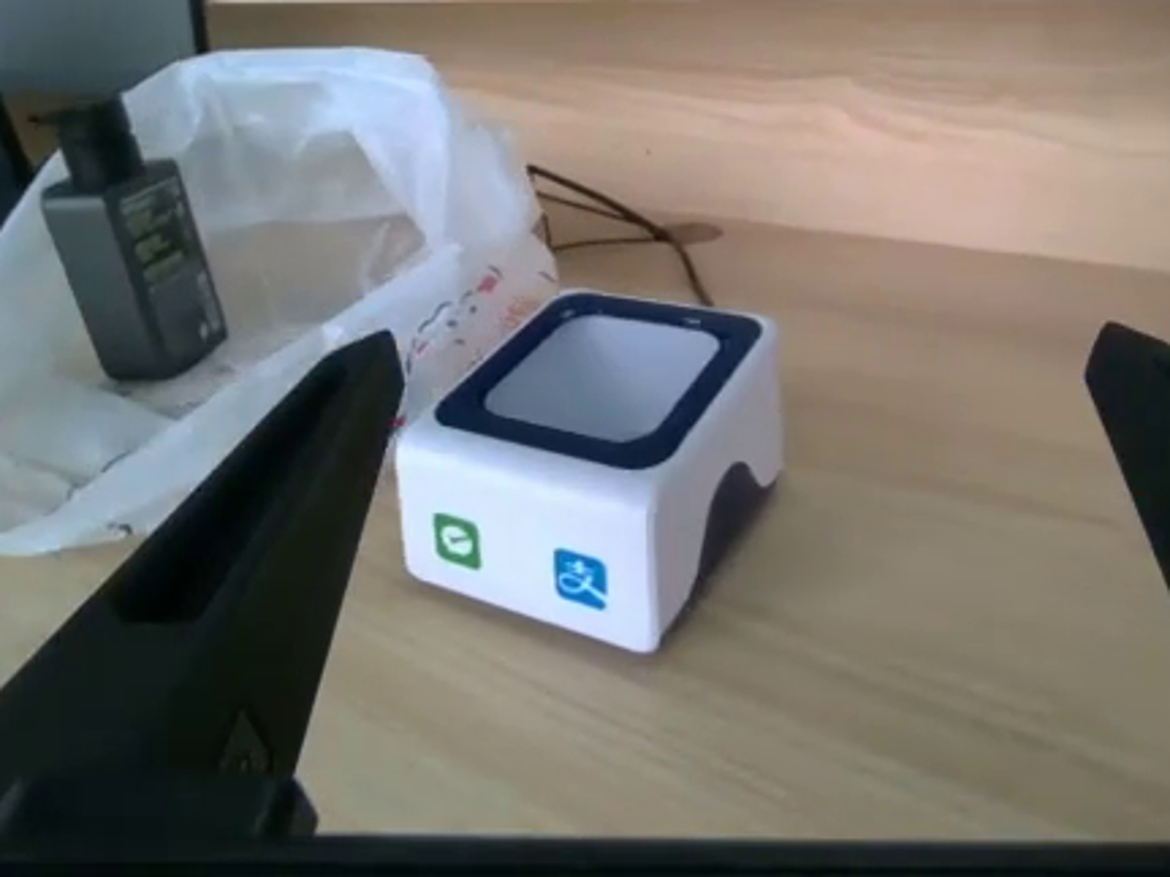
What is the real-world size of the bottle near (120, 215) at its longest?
Maybe 0.134m.
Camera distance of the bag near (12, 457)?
I'd say 0.379m.
